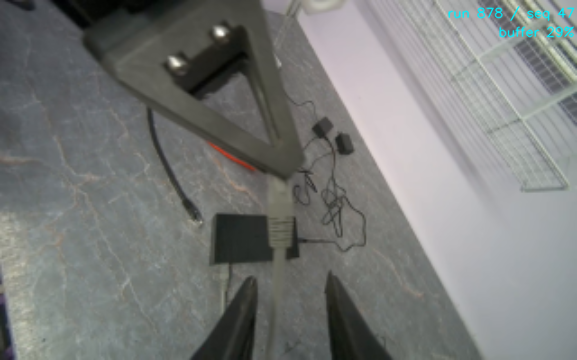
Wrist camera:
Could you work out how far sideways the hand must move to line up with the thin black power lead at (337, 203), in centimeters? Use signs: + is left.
-11.3
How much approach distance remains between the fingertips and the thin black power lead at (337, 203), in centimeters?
33.1
